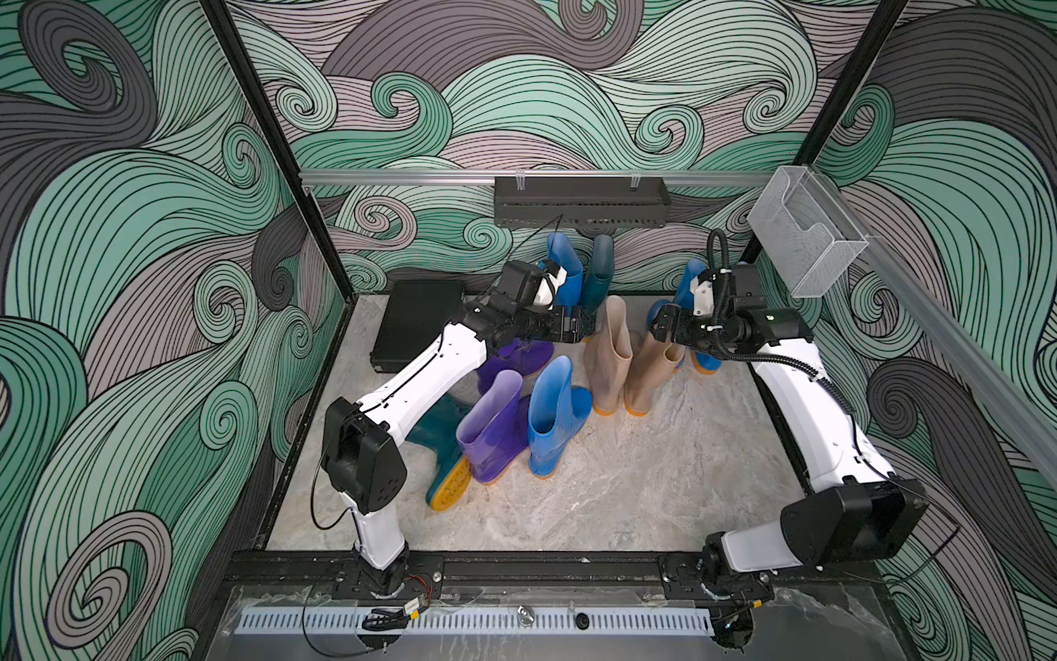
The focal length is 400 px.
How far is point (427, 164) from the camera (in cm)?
95.1
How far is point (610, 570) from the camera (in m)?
0.779
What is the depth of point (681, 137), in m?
0.917
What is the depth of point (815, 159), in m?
0.918
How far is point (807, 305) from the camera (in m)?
0.946
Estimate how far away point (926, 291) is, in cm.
66.4
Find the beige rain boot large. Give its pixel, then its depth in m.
(606, 368), 0.815 m
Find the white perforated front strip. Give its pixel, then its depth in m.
(597, 621), 0.710 m
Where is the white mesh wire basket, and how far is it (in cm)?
(803, 227), 80.4 cm
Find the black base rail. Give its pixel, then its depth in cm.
(250, 575), 75.9 cm
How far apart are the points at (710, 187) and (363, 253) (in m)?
0.965
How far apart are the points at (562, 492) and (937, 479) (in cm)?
63.6
